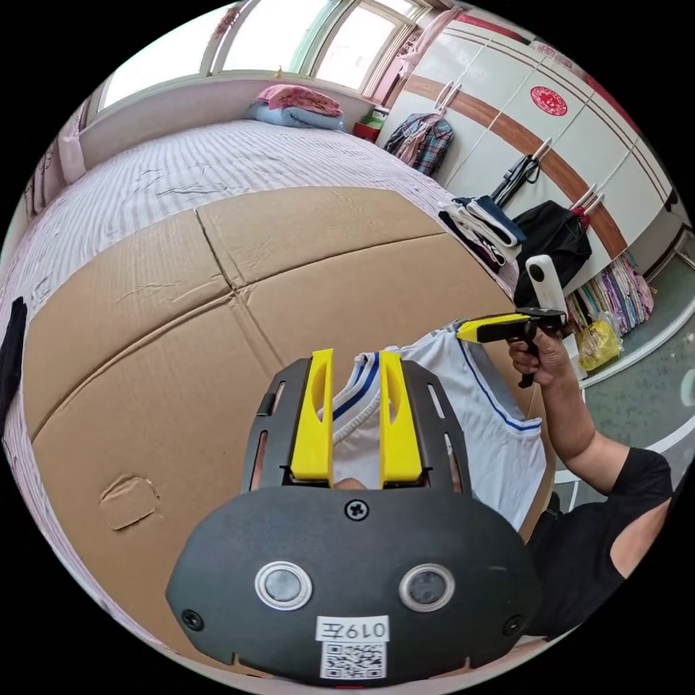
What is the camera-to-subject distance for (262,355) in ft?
1.035

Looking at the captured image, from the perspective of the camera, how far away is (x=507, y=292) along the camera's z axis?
85.2 cm

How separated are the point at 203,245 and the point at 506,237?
1.211 meters

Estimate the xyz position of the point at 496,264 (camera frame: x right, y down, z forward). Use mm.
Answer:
(779, -471, 872)

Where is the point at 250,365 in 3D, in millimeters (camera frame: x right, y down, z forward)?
(-161, 21, 302)

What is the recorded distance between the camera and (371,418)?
304mm

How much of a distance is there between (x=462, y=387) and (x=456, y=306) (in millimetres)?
282

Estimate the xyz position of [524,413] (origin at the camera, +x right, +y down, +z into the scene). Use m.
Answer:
(0.545, 0.192, 0.489)

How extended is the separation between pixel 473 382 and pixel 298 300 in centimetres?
41.3

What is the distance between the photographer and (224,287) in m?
0.336

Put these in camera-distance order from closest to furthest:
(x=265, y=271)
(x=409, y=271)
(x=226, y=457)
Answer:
(x=226, y=457) → (x=265, y=271) → (x=409, y=271)

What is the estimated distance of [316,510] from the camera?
0.048 metres

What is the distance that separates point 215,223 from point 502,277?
51.62 inches

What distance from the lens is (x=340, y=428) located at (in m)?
0.279

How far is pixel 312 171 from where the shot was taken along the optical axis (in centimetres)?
74.2

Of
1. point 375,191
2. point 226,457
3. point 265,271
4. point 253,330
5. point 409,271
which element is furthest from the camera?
point 375,191

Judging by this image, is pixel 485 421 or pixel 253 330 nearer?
pixel 253 330

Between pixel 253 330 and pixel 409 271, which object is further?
pixel 409 271

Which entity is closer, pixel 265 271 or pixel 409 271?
pixel 265 271

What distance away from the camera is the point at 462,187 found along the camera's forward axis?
6.292ft

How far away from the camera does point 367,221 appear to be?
23.61 inches

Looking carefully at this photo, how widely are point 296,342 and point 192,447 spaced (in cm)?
23.8

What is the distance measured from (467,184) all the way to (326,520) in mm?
3246
